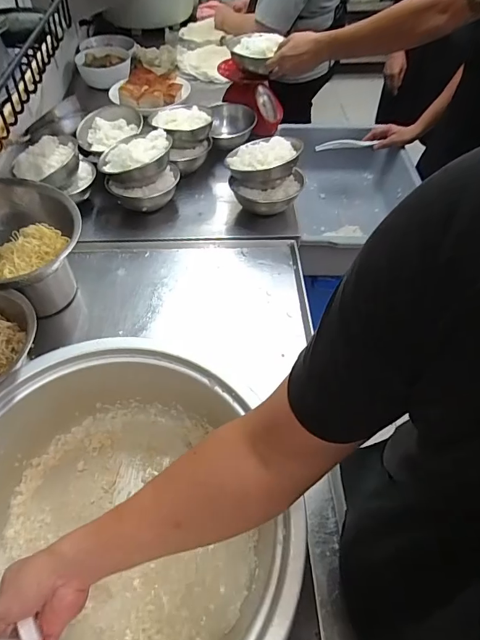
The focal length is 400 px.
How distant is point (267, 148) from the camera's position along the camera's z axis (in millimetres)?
911

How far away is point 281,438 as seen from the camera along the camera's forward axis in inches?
13.17

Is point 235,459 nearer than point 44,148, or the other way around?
point 235,459

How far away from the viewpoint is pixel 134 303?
807 millimetres

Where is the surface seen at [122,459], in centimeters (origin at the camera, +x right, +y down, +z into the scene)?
(-18.1, 21.3, 59.7)

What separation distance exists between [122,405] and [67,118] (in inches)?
31.25

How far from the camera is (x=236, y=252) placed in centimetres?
92.7

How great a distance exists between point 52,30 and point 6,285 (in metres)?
0.361

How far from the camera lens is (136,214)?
924 millimetres

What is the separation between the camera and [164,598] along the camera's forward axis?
50.6 centimetres

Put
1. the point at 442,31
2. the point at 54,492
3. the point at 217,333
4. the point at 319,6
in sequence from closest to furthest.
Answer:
1. the point at 54,492
2. the point at 217,333
3. the point at 442,31
4. the point at 319,6

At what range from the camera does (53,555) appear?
1.303 ft

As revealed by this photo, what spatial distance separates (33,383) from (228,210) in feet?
2.108

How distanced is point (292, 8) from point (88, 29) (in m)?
0.739

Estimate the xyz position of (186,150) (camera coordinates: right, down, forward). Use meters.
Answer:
(-0.134, -0.414, 0.983)

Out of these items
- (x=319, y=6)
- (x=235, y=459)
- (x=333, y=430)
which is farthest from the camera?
(x=319, y=6)

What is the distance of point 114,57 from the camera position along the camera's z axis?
1.382 meters

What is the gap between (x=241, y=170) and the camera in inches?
34.82

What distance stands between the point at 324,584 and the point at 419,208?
1.644 ft

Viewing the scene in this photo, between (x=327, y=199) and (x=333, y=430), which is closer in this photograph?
(x=333, y=430)

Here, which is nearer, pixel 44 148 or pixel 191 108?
pixel 44 148

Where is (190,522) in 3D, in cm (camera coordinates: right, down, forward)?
(-4.9, 19.7, 38.6)

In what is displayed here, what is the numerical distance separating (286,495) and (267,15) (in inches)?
61.55
